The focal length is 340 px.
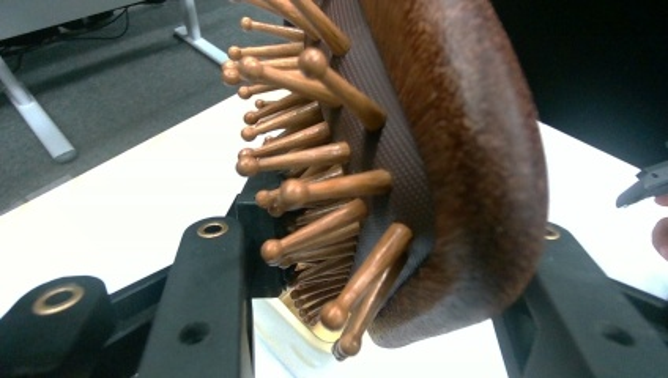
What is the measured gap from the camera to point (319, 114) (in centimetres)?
9.2

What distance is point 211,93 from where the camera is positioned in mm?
1453

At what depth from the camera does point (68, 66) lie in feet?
4.787

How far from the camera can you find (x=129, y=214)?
1.063ft

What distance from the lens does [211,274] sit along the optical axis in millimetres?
65

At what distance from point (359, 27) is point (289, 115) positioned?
32 millimetres

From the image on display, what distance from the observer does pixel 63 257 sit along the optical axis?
0.953 ft

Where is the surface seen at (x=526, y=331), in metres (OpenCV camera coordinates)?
(0.038, 0.028, 0.067)

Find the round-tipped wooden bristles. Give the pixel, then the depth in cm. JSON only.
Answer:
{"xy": [315, 196], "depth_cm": 6.9}

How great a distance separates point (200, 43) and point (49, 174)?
0.873 meters

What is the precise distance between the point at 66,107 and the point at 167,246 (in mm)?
1379

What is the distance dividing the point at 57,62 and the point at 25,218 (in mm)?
1576

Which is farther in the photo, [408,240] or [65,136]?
[65,136]

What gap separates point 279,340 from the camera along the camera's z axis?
26.0 centimetres

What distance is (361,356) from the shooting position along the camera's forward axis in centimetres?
26.3

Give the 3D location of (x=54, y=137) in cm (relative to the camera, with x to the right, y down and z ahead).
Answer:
(-95.8, -17.6, 116.1)

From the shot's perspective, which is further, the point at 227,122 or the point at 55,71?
the point at 55,71
